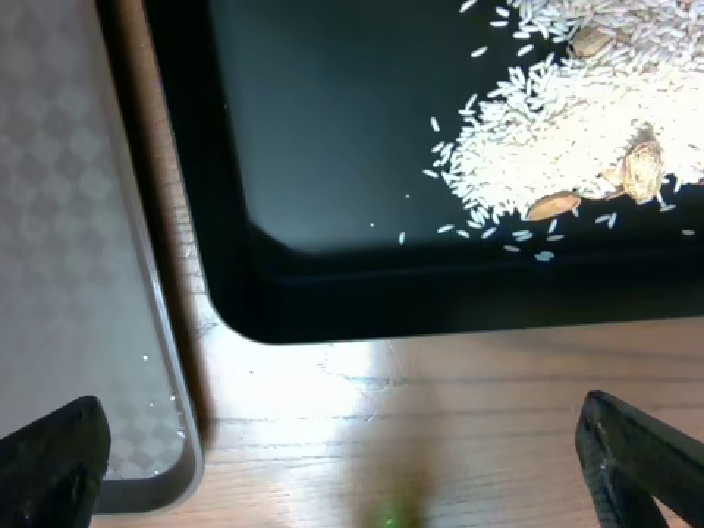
Compute the depth of the spot at 8,393 in camera coordinates.
249 millimeters
which one closer to camera, the spot at 436,160 or the spot at 525,343?
the spot at 436,160
Along the viewing direction, how far away is the spot at 698,134?
192 millimeters
Could you estimate how far the spot at 203,254 is from the camera?
174 millimeters
